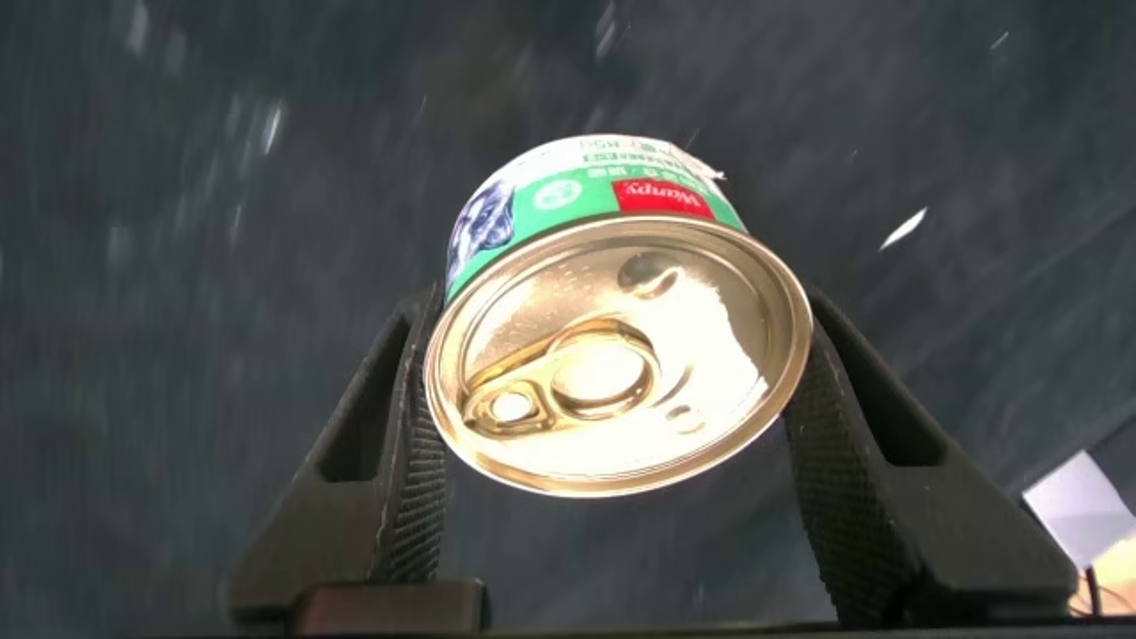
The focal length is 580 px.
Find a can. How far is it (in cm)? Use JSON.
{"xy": [616, 352], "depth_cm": 9.9}
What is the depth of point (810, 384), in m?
0.102
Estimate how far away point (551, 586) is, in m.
0.245
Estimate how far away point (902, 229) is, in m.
0.232
